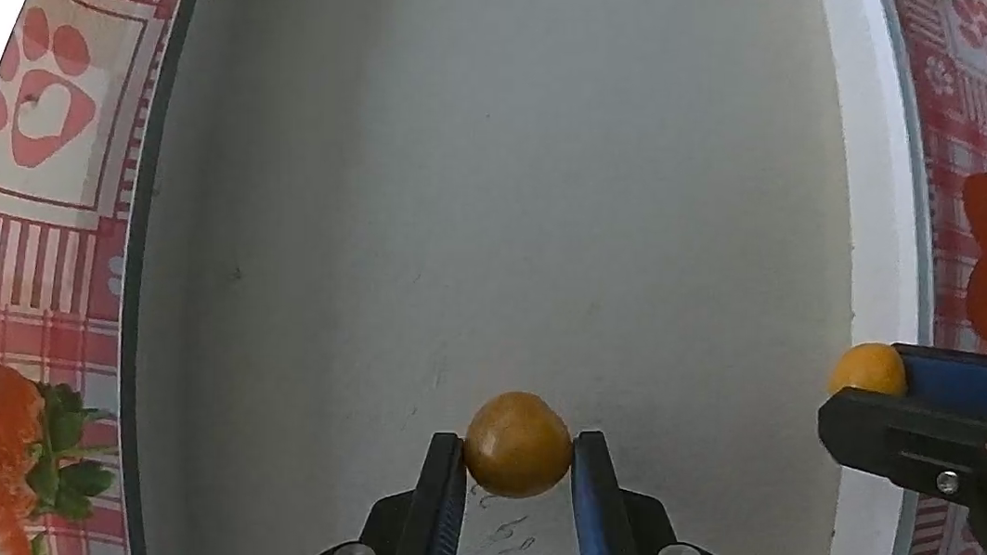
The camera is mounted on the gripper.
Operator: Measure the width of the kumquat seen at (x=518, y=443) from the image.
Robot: about 0.9 in
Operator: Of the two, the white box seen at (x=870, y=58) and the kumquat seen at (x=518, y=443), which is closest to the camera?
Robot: the kumquat
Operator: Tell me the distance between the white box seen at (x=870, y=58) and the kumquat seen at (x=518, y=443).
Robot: about 6.8 in
